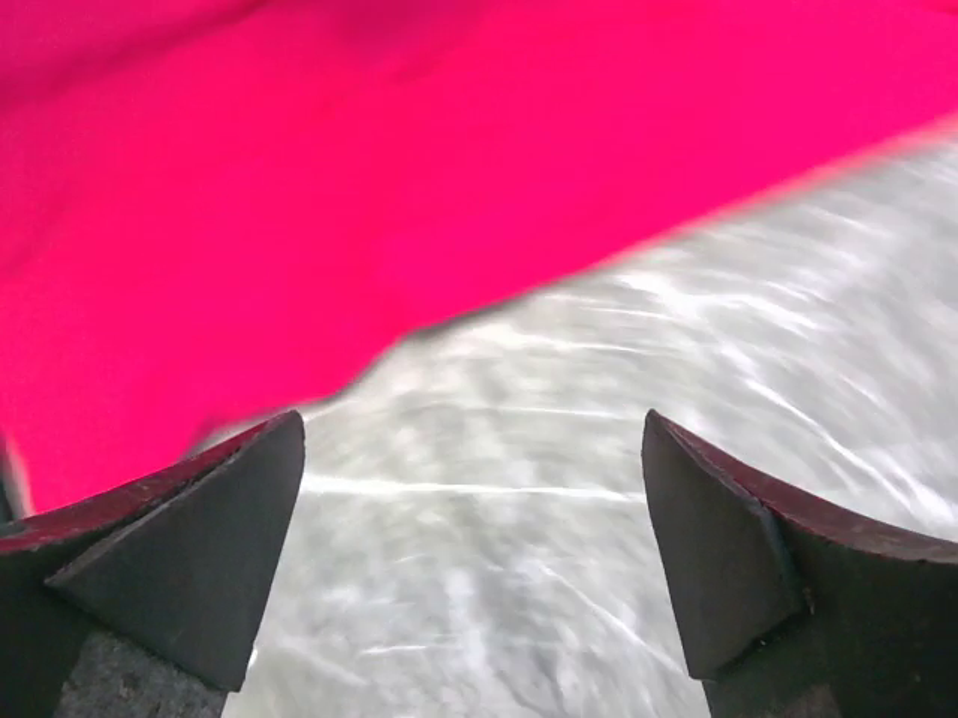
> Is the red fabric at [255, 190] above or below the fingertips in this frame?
Above.
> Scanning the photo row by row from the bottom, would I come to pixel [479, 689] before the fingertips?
Yes.
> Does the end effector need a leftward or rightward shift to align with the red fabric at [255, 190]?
Left!
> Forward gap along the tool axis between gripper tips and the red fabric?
0.155 metres forward.
